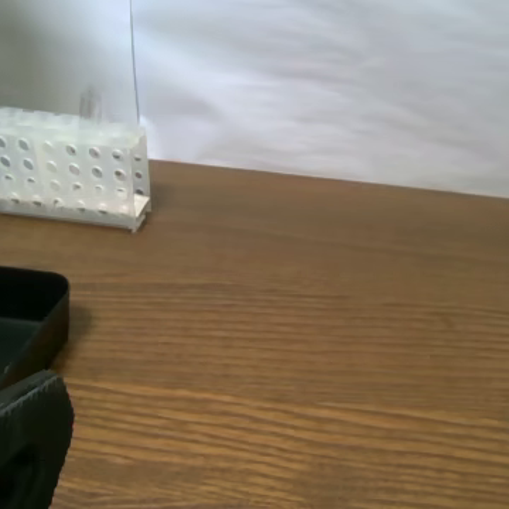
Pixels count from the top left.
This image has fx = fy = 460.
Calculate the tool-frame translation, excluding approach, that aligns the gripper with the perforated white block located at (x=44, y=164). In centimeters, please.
24.5 to the left, then 5.7 down
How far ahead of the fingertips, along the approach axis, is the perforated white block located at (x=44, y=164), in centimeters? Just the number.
35.6
